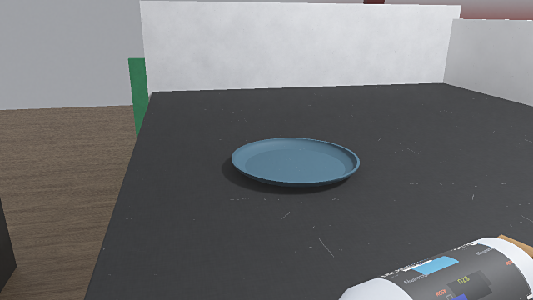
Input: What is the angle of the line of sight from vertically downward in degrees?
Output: 71
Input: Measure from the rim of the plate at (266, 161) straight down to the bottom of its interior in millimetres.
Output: 11
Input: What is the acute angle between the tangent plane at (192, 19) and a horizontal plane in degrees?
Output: 90
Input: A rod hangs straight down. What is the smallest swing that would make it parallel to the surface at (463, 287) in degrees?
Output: 64
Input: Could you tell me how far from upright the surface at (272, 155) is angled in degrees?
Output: 90
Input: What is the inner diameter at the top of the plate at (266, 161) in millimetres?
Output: 155
